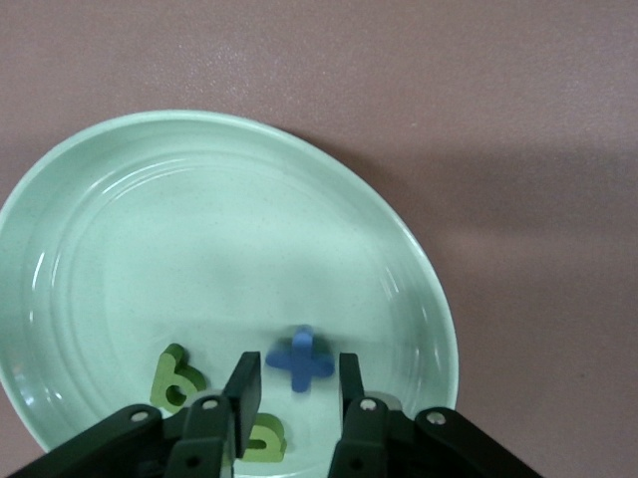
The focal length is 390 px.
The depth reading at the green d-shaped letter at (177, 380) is eighteen centimetres.
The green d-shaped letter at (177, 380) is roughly two centimetres across.
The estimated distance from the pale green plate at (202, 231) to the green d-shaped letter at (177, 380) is seven centimetres.
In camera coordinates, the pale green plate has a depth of sixteen centimetres.
